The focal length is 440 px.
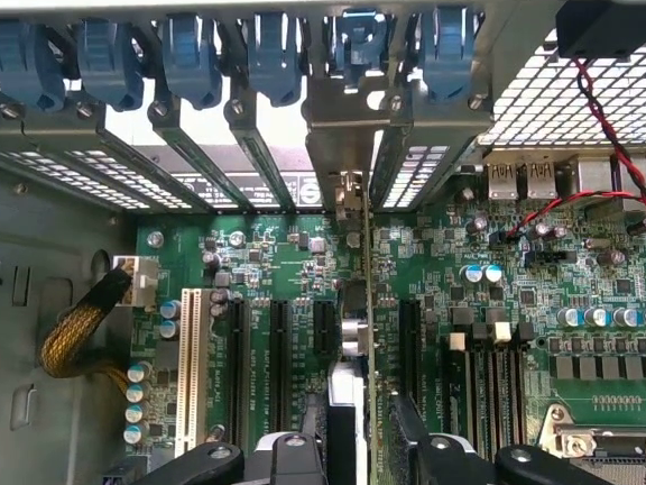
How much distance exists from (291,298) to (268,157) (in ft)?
0.305

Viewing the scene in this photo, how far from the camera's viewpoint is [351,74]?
4.44 inches

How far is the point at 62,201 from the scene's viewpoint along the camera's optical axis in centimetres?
17.7

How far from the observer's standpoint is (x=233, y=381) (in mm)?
210

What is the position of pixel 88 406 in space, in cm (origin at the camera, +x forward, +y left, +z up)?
(19.4, 10.4, -7.3)

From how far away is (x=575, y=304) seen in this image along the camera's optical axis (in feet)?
0.689

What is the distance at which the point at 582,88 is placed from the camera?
10.6cm

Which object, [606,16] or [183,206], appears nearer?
[606,16]

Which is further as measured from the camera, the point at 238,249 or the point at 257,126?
the point at 238,249

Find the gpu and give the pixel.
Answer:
[354,312]

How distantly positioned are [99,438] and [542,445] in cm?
20.3

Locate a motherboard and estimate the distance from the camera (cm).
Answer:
(548,291), 21.2 cm

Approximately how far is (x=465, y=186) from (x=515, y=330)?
0.070 metres

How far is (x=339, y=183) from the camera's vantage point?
16.6cm

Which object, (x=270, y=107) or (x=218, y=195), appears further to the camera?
(x=218, y=195)

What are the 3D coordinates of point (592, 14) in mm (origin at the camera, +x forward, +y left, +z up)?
(82, -51, 43)

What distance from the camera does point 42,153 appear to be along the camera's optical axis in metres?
0.130

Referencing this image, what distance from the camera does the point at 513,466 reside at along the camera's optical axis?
0.096 meters

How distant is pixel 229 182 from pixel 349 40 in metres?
0.081
